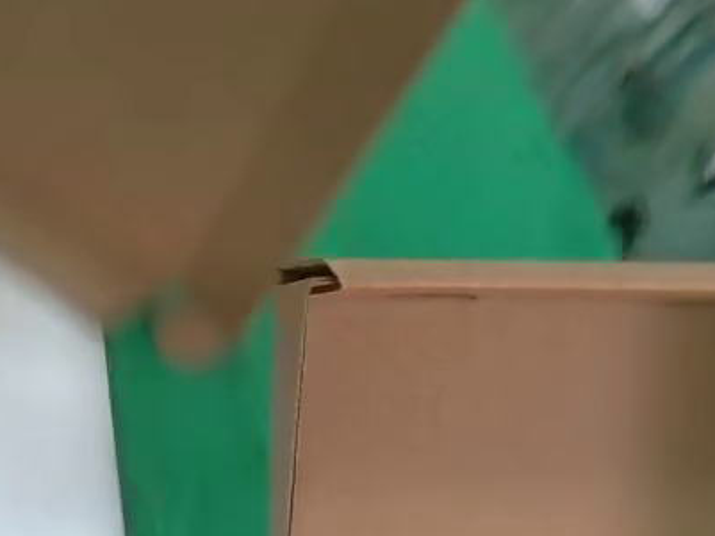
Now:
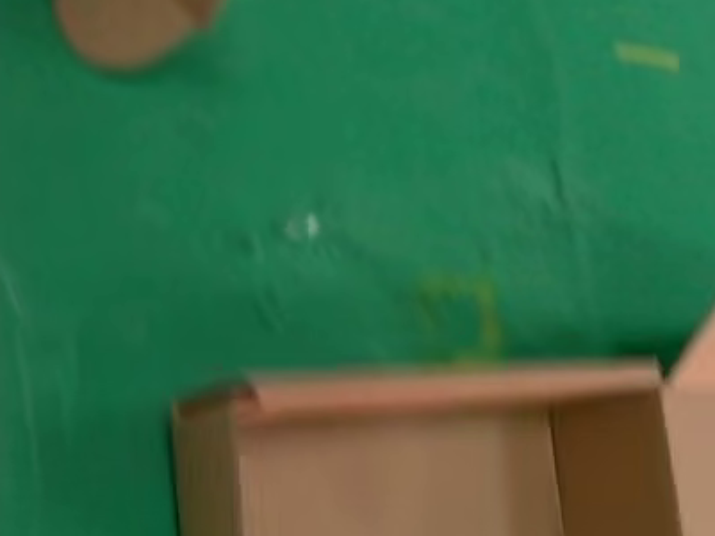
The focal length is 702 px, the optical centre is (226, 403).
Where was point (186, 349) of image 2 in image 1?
[245, 526]
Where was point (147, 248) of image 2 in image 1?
[215, 469]
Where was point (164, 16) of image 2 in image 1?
[214, 343]
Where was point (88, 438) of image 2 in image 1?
out of view
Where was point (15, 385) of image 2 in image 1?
out of view
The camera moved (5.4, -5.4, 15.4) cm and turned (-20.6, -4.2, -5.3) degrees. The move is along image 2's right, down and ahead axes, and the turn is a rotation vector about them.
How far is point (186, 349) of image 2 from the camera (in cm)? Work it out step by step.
Match in image 1: (245, 526)
Lens distortion: small
With the camera's turn undone = (245, 526) rotated by (20.6, 4.2, 5.3) degrees = (298, 275)
Disparity in x = 298 − 186 = 112 px
Pixels from centre = 298 − 226 = 72 px
Depth = (focal length × move right − pixels from centre × move ahead) / disparity = (702 × 5.4 − 72 × 15.4) / 112 = (3790.8 − 1108.8) / 112 = 2682 / 112 = 23.9 cm
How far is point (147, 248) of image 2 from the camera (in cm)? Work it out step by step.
Match in image 1: (215, 469)
Lens distortion: small
With the camera's turn undone = (215, 469) rotated by (20.6, 4.2, 5.3) degrees = (273, 213)
Disparity in x = 273 − 147 = 126 px
Pixels from centre = 273 − 226 = 47 px
Depth = (focal length × move right − pixels from centre × move ahead) / disparity = (702 × 5.4 − 47 × 15.4) / 126 = (3790.8 − 723.8) / 126 = 3067 / 126 = 24.3 cm
